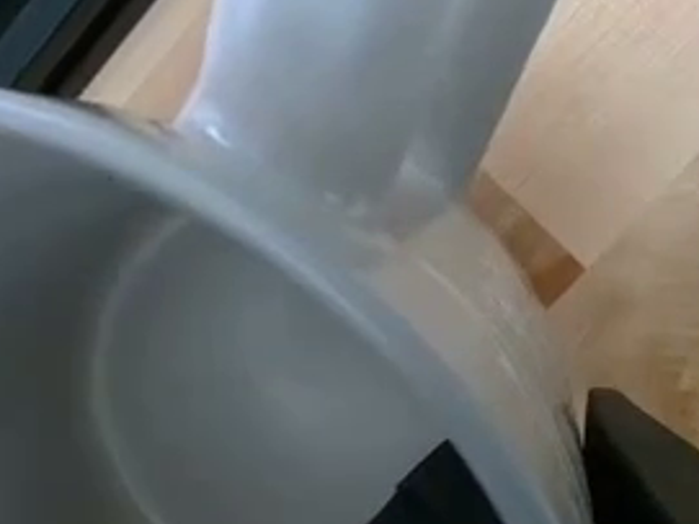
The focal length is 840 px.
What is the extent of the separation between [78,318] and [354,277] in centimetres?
8.0

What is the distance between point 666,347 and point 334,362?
2.52 inches

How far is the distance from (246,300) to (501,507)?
0.240 feet

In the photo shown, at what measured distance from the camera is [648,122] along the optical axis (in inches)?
5.81

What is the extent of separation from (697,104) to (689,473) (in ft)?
0.294

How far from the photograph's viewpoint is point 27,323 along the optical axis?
126 mm

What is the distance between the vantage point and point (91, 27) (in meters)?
0.168

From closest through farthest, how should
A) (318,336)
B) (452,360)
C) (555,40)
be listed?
1. (452,360)
2. (318,336)
3. (555,40)

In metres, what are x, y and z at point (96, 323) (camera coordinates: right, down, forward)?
(-0.038, 0.010, 0.133)

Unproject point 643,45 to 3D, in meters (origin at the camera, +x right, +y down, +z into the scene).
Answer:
(0.053, -0.039, 0.147)

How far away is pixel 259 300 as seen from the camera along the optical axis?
12.9 centimetres

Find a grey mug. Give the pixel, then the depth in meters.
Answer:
(88, 336), 0.134 meters

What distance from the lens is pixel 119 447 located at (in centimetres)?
14.1

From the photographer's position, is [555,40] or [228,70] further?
[555,40]

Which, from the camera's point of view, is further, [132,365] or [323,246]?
[132,365]

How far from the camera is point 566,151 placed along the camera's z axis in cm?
15.2

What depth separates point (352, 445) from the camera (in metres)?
0.131

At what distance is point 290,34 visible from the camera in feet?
0.248
